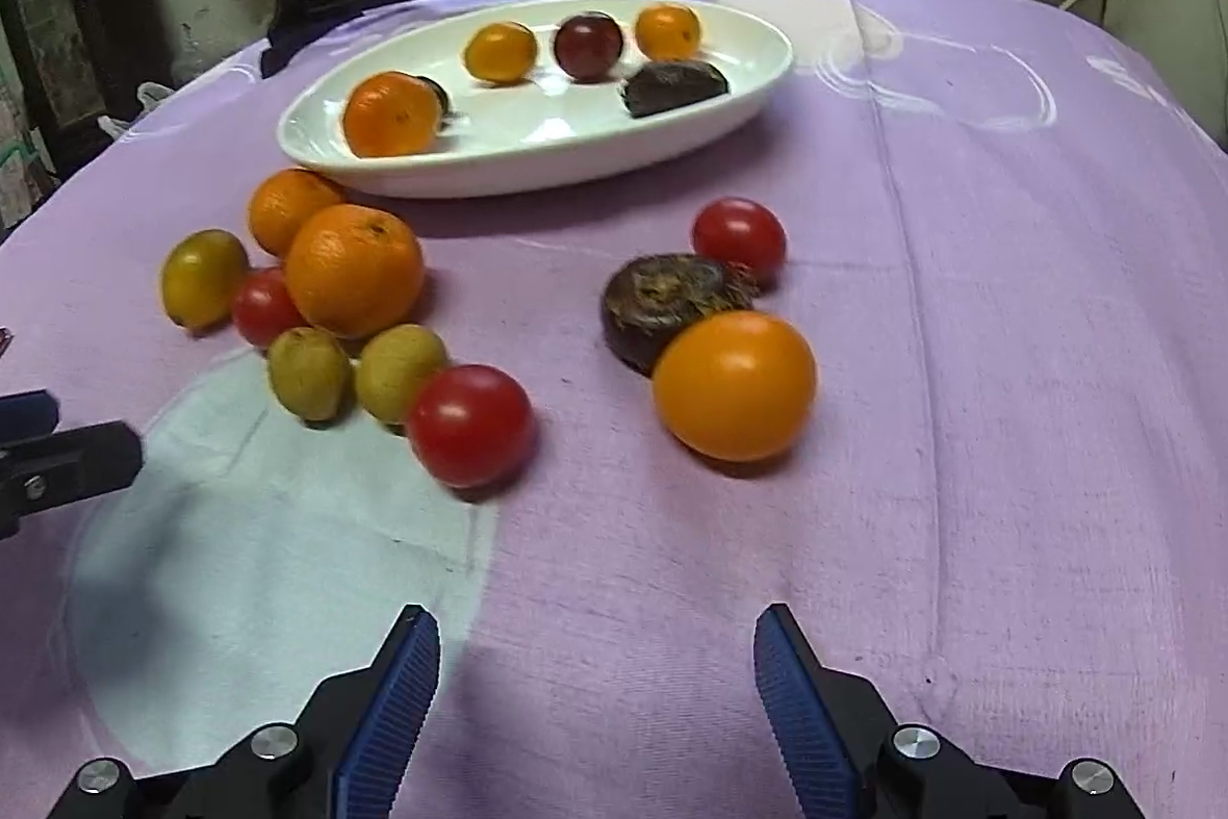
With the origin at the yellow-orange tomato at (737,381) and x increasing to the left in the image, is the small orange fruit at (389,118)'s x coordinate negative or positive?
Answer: positive
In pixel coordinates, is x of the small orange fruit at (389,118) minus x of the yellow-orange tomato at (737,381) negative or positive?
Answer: negative
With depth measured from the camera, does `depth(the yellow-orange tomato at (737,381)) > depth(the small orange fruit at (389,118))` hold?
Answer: no
